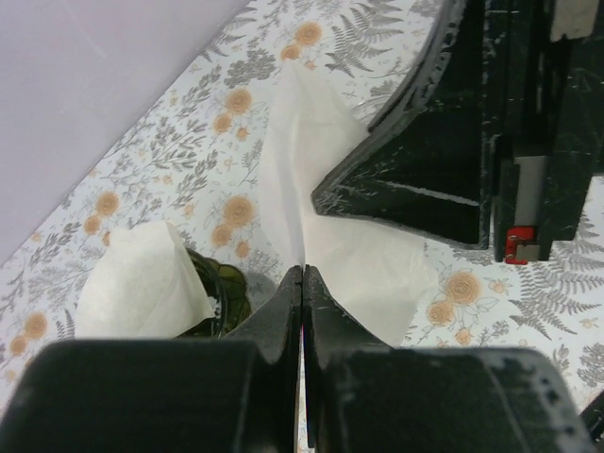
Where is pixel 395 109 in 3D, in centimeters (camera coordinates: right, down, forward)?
(3.3, -4.4, 13.8)

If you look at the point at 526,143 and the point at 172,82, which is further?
the point at 172,82

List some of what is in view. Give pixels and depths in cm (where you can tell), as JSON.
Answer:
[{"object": "white paper coffee filter", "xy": [355, 260], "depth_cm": 15.8}, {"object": "dark green holder", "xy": [225, 291]}]

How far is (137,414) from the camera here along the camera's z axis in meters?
0.030

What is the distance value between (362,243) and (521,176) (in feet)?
0.219

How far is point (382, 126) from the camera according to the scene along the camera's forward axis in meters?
0.142

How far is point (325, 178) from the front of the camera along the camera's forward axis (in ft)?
0.507

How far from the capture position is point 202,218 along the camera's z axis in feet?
1.768

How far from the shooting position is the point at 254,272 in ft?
1.668

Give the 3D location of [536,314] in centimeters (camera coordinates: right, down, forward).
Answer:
(26.9, 10.3, 43.1)

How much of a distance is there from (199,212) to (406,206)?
1.419ft

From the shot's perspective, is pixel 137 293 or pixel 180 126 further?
pixel 180 126

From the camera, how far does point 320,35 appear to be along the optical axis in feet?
1.818

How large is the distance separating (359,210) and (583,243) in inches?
15.97

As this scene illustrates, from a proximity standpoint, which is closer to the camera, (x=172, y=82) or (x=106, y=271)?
(x=106, y=271)

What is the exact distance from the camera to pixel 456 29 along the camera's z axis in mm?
104

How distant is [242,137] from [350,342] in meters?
0.509

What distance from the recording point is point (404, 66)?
0.519m
